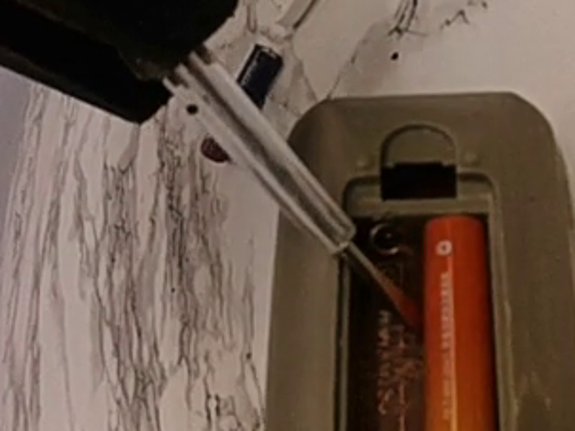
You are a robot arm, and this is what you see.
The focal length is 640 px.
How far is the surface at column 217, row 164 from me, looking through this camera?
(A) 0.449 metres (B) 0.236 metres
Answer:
B
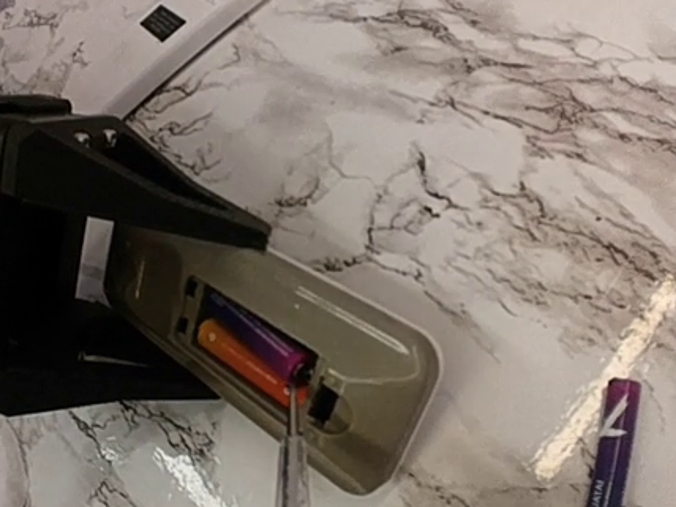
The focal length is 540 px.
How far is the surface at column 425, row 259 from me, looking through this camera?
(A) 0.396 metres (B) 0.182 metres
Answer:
B
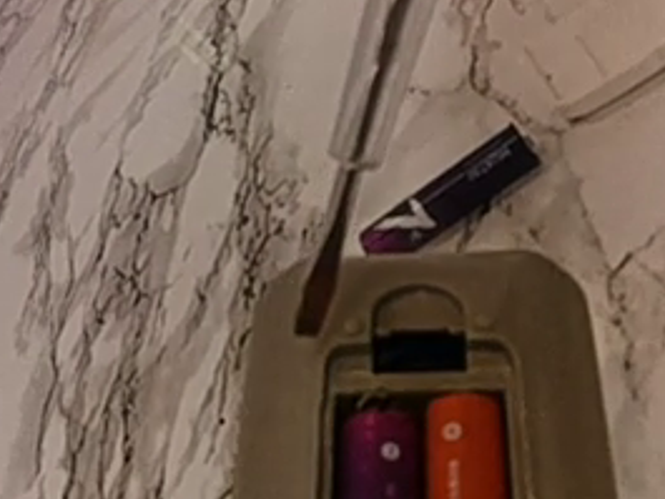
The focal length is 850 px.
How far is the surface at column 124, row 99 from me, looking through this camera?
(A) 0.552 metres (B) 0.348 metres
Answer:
B
